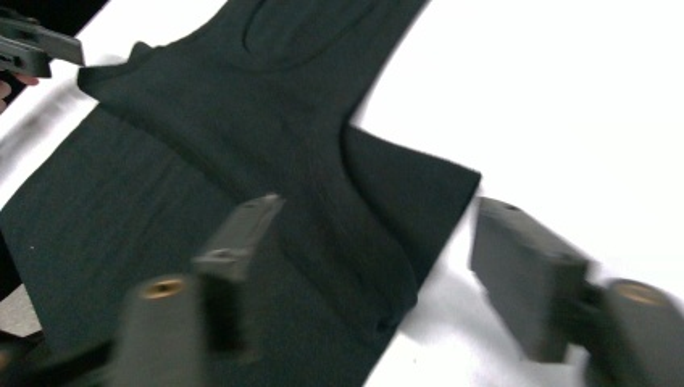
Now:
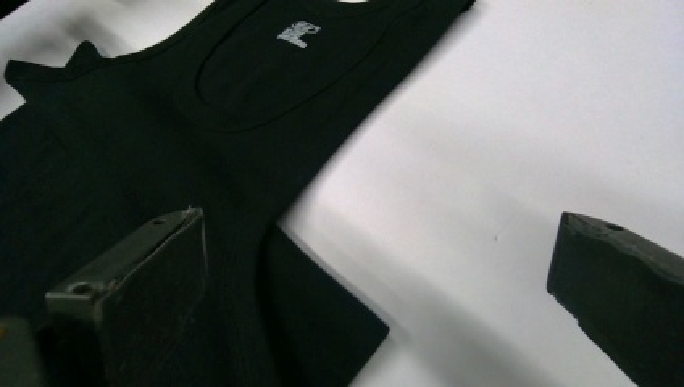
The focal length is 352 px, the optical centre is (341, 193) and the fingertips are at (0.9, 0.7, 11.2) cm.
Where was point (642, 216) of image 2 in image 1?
out of view
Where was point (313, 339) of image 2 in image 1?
[408, 199]
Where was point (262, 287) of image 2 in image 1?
[347, 172]
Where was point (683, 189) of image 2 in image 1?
out of view
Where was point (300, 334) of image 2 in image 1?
[394, 198]
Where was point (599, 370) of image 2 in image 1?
out of view
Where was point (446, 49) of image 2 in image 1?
out of view
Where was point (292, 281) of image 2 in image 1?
[375, 159]
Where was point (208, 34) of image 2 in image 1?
[245, 5]
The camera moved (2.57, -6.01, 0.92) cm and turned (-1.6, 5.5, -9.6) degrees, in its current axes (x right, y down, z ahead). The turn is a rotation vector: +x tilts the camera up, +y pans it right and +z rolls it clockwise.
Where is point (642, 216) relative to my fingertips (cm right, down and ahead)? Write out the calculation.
Same point in image 1: out of view, so can't triangulate
Depth by eye ≈ 14.1 cm
Right of the camera ≈ 12.2 cm
Down from the camera ≈ 1.0 cm
From the fingertips = (right, down, depth) − fingertips = (12.2, 1.0, 14.1) − (0.9, 0.7, 11.2) = (11.3, 0.3, 2.9) cm
If I closed now, would that point be between the fingertips? no
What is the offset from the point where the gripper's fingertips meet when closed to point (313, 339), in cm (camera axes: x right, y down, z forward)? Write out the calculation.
Same point in image 1: (408, 199)
Lens distortion: small
With the camera's turn undone = (408, 199) rotated by (1.6, -5.5, 9.6) degrees = (373, 197)
Parallax in y = 197 − 339 = -142 px
Pixels from centre = 197 − 193 = 4 px
Depth = (focal length × move down − pixels from centre × move ahead) / parallax = (352 × (-6.01) − 4 × 0.92) / (-142) = (-2115.52 − 3.68) / (-142) = -2119.2 / (-142) = 14.9 cm
Right of the camera = (x − centre x) × depth / focal length = (313 − 341) × 14.9 / 352 = -1.2 cm
Down from the camera = (y − centre y) × depth / focal length = (339 − 193) × 14.9 / 352 = 6.2 cm
From the fingertips = (right, down, depth) − fingertips = (-1.2, 6.2, 14.9) − (0.9, 0.7, 11.2) = (-2.1, 5.5, 3.7) cm
If I closed now, would that point be between the fingertips? no
